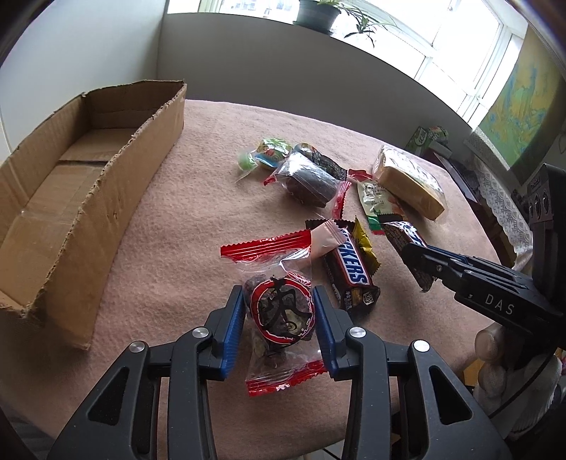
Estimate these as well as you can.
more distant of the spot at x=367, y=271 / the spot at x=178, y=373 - the spot at x=367, y=271
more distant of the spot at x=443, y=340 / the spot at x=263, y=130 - the spot at x=263, y=130
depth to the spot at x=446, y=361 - 13.3 cm
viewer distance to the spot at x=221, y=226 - 16.0 cm
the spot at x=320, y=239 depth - 15.7 cm
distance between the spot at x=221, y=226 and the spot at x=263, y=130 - 17.5 cm
